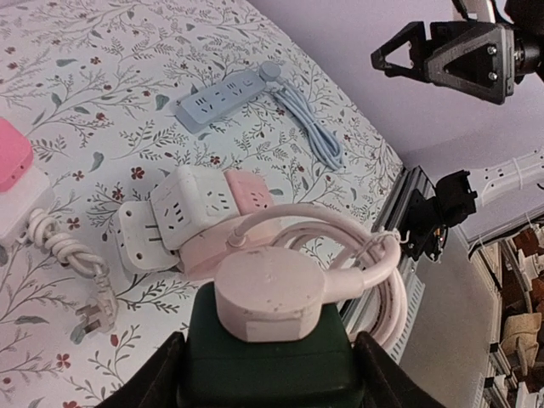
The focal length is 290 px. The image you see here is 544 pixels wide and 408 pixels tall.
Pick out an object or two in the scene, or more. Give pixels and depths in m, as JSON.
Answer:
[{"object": "round pink plug", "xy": [268, 293], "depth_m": 0.082}, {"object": "dark green socket cube", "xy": [263, 361], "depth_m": 0.075}]

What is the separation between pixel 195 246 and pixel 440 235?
562 mm

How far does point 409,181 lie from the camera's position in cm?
63.9

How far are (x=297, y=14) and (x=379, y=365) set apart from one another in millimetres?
817

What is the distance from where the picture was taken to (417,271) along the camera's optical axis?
499mm

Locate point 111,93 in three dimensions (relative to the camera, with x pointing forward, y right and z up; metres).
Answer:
(0.328, -0.208, 0.140)

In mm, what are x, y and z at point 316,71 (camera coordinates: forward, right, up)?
(643, 113, 307)

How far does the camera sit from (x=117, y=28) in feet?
1.252

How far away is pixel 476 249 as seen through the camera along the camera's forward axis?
2.283 ft

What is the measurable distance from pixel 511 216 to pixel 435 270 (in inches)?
13.00

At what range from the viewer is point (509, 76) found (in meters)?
0.164

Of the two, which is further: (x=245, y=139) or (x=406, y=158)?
(x=406, y=158)

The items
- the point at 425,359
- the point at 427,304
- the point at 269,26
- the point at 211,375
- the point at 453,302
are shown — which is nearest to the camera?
the point at 211,375

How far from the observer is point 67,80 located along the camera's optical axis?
0.299 meters

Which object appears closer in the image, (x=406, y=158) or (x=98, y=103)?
(x=98, y=103)

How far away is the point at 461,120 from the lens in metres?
0.586

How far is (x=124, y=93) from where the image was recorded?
1.111 ft

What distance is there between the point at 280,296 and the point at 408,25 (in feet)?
0.935
